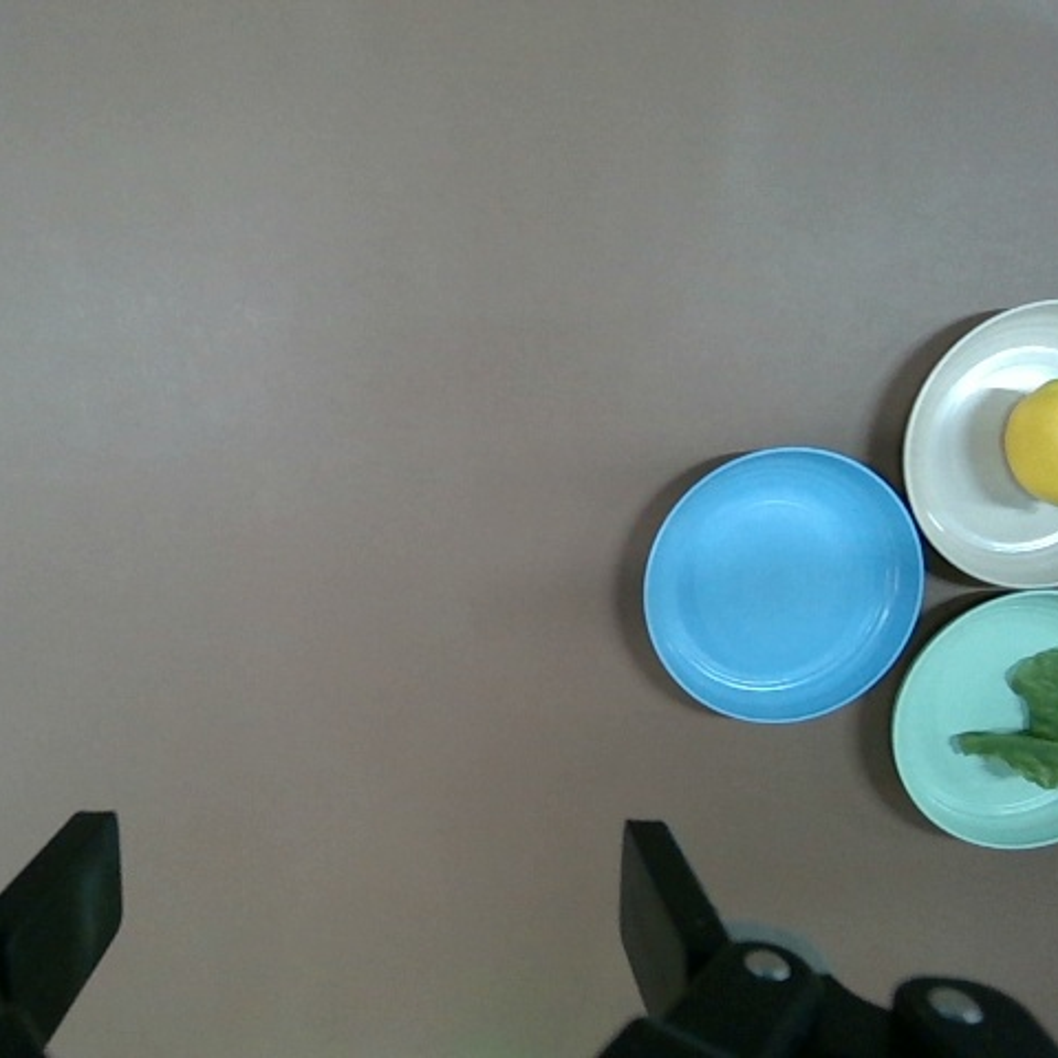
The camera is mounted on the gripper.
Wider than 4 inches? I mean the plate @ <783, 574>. yes
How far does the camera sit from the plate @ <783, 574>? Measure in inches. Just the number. 24.0
